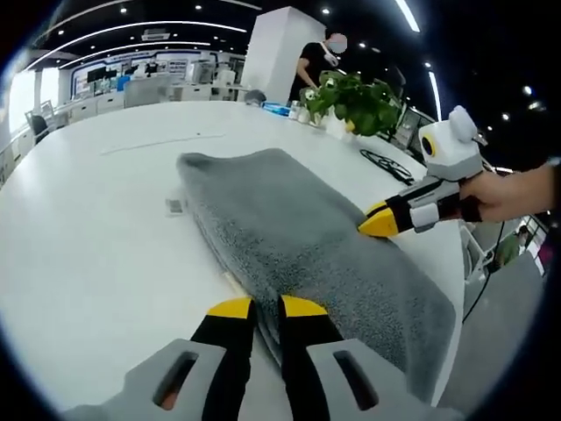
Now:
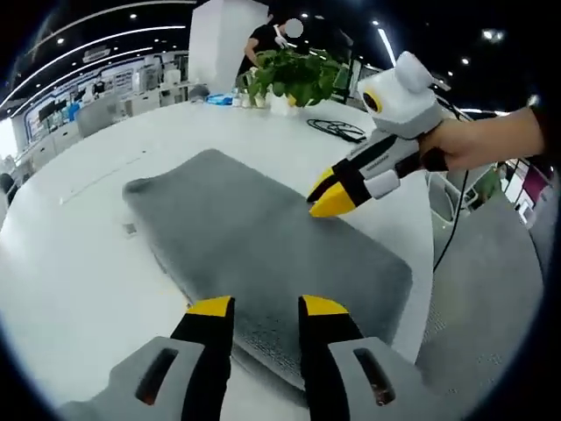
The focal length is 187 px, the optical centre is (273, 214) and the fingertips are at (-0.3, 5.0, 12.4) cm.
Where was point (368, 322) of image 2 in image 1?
[409, 357]
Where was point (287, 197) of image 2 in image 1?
[349, 209]
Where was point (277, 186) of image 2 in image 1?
[340, 197]
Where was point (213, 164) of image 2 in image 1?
[278, 162]
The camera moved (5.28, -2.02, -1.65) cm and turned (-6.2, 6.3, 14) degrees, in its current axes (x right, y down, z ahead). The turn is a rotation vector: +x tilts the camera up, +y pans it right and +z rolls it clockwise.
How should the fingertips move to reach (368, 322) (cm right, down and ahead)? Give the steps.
Match in image 1: (409, 357)
Lens distortion: too large to triangulate
Depth by eye ≈ 12.6 cm
Right of the camera ≈ 8.3 cm
Down from the camera ≈ 9.4 cm
From the fingertips = (right, down, depth) - fingertips = (8.3, 9.4, 12.6) - (-0.3, 5.0, 12.4) = (8.6, 4.4, 0.2) cm
Is that point where the fingertips would close? no
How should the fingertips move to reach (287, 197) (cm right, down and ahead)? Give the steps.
Match in image 1: (349, 209)
Lens distortion: too large to triangulate
Depth by eye ≈ 23.6 cm
Right of the camera = (x - centre x) * depth / focal length = (287 - 273) * 23.6 / 187 = 1.8 cm
Down from the camera = (y - centre y) * depth / focal length = (197 - 214) * 23.6 / 187 = -2.1 cm
From the fingertips = (right, down, depth) - fingertips = (1.8, -2.1, 23.6) - (-0.3, 5.0, 12.4) = (2.1, -7.1, 11.2) cm
Is that point where the fingertips would close? no
